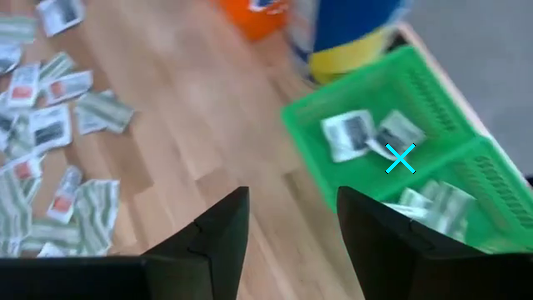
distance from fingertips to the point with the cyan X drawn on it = 23.0 centimeters
